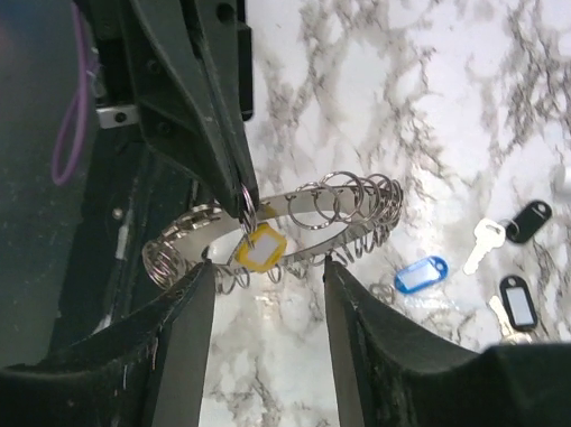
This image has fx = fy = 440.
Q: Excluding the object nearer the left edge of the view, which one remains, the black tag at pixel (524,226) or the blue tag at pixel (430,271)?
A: the black tag
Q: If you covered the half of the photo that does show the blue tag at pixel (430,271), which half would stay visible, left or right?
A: left
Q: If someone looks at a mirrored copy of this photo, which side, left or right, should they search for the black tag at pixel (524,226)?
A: left
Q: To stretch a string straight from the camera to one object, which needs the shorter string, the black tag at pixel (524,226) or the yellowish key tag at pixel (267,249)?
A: the yellowish key tag
